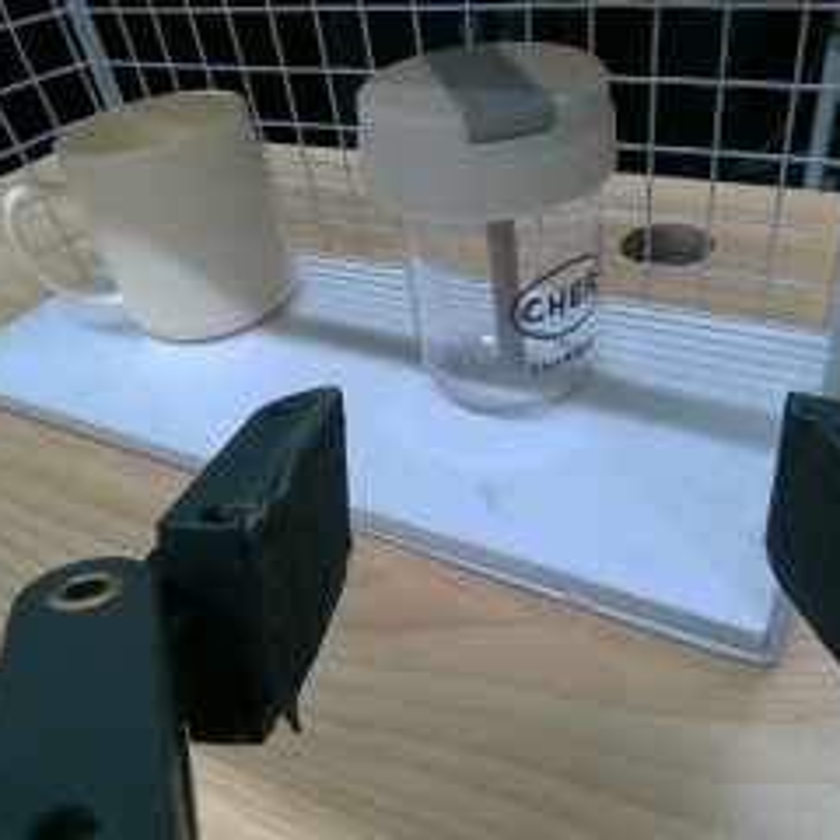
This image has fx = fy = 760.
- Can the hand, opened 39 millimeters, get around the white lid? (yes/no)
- no
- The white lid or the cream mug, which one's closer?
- the white lid
